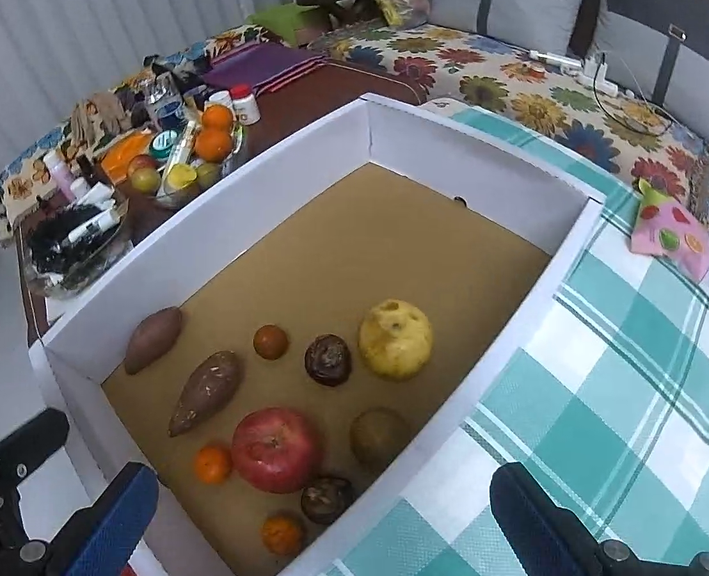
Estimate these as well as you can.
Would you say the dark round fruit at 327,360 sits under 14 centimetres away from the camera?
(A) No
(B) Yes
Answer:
(A)
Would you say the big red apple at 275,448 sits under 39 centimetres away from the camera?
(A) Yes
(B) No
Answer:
(A)
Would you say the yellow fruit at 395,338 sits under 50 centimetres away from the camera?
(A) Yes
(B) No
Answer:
(A)
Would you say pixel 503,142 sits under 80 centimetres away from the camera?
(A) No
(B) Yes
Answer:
(B)
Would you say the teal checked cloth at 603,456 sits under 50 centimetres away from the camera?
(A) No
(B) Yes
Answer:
(B)
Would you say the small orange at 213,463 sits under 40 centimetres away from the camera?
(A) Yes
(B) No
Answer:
(A)
